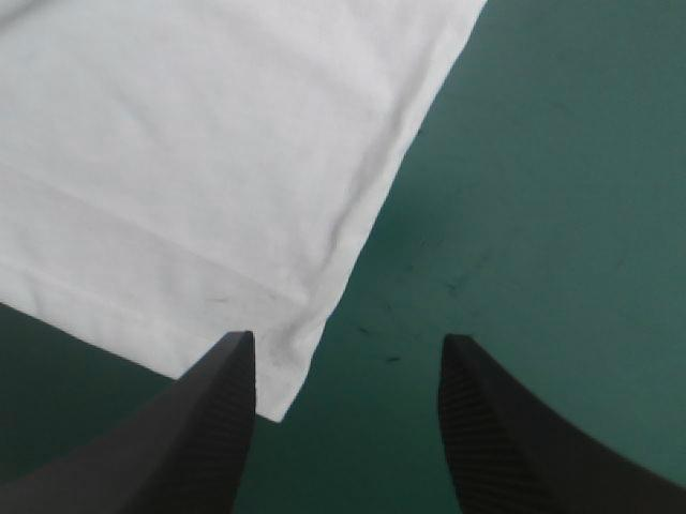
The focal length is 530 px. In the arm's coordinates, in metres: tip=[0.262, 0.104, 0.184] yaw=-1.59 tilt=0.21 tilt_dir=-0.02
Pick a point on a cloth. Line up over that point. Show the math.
Cloth: pixel (204, 150)
Going straight down, the gripper lands at: (344, 274)
Offset right in the image: about -0.057 m
Offset up in the image: about 0.049 m
Image right, in the arm's axes = (cos(yaw), sin(yaw)) = (cos(-1.59), sin(-1.59)) = (-0.019, -1.000)
Image up, in the arm's axes = (-sin(yaw), cos(yaw)) = (1.000, -0.019)
Move = offset right * image right + offset up * image up = -0.057 * (-0.019, -1.000) + 0.049 * (1.000, -0.019) = (0.050, 0.056) m
Target = tip + move = (0.262, 0.104) + (0.050, 0.056) = (0.312, 0.160) m
Length of the move = sqrt(0.050^2 + 0.056^2) = 0.075 m
Lined up already (within 0.02 m)? 0.075 >= 0.02, so no
